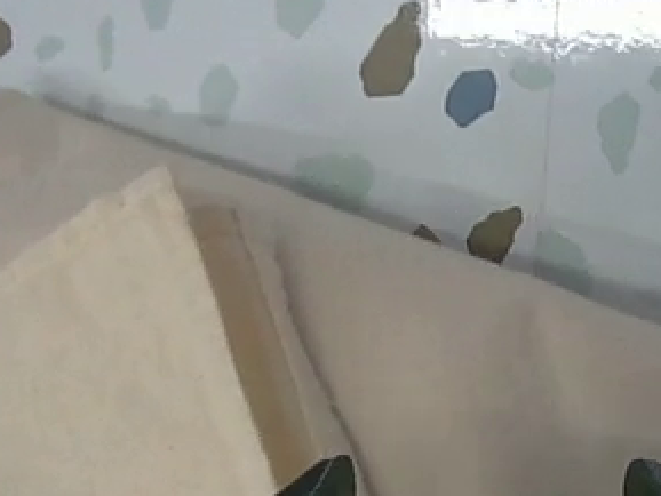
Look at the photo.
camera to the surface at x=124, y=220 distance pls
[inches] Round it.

9 inches

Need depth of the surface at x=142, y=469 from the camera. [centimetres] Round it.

23 centimetres

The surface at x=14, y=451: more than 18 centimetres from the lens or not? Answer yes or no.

Yes

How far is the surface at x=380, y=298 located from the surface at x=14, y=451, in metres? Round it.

0.12 metres

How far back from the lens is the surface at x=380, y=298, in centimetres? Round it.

20 centimetres

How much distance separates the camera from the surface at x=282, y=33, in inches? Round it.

10 inches

